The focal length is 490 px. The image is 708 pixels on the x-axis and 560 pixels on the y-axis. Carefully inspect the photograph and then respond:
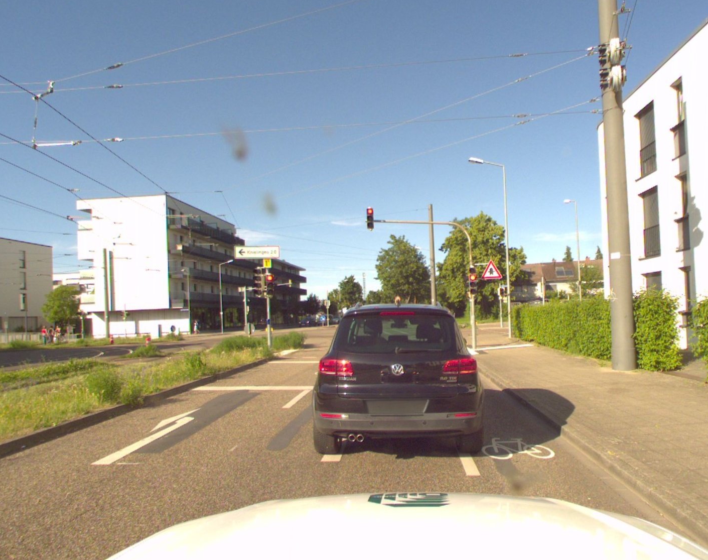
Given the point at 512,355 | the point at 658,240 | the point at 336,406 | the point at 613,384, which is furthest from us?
the point at 658,240

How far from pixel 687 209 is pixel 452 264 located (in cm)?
3387

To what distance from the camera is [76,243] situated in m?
61.2

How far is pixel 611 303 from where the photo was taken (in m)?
10.3

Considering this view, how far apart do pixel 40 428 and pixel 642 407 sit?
8.00 m

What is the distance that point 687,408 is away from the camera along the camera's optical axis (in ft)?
19.9

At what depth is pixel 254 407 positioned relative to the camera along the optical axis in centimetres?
812

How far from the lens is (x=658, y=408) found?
20.3 feet

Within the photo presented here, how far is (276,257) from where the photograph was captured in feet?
66.3

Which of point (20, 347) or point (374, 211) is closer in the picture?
point (374, 211)

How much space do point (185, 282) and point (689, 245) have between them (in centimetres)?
5850

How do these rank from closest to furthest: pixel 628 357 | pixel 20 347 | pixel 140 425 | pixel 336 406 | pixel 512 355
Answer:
pixel 336 406 → pixel 140 425 → pixel 628 357 → pixel 512 355 → pixel 20 347

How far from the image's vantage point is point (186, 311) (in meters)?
60.6

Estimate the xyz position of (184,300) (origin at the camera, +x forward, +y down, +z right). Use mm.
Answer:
(59352, 2463, -19396)

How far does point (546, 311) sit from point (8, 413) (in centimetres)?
1511

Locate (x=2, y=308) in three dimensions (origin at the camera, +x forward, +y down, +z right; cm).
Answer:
(6778, 387, -4482)

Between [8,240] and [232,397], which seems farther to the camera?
[8,240]

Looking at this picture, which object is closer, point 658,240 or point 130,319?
point 658,240

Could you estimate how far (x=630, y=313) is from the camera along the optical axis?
1009 centimetres

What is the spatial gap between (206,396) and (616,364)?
8597mm

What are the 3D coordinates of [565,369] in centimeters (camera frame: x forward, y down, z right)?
(1078, 204, 494)

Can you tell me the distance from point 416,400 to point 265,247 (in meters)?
16.1

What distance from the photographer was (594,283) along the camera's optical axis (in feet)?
189
